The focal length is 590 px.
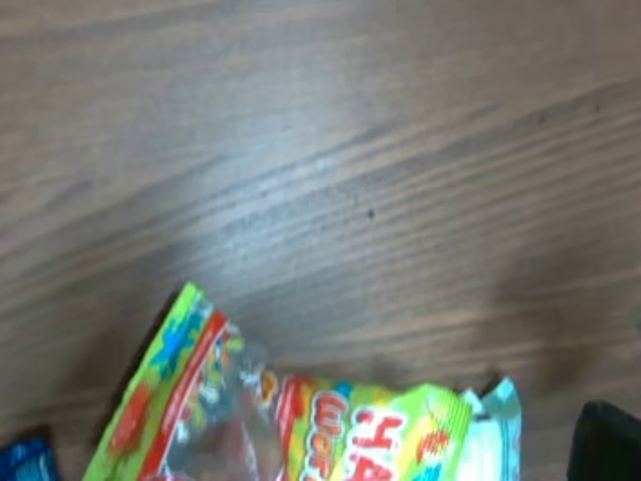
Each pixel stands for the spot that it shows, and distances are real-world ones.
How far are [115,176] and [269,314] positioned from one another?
0.399 ft

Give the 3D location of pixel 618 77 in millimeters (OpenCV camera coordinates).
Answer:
(192, -107, 403)

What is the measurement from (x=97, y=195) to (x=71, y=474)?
16.0cm

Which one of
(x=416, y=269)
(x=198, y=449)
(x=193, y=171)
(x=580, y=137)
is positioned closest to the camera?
(x=198, y=449)

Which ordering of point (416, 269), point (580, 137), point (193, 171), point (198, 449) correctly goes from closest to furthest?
1. point (198, 449)
2. point (193, 171)
3. point (416, 269)
4. point (580, 137)

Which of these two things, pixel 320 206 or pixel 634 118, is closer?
pixel 320 206

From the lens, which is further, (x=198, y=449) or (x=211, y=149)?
(x=211, y=149)

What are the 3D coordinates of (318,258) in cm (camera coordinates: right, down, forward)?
(-0.2, 1.1, 35.8)

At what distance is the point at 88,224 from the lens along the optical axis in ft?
1.077

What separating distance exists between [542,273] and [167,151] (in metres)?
0.244

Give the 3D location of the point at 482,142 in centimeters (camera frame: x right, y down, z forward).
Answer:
(10.0, -6.2, 38.2)

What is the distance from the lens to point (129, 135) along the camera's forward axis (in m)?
0.334

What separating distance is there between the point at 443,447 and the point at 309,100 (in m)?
0.217

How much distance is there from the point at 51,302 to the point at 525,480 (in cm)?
29.3

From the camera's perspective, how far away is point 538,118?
390 mm

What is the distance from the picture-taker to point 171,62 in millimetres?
340

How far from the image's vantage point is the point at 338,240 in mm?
360

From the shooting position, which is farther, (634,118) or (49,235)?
(634,118)

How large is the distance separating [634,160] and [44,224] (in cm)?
37.1

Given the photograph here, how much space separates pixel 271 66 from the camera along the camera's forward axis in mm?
353

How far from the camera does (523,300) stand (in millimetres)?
386

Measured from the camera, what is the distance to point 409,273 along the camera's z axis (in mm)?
370

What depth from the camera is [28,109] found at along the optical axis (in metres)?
0.322
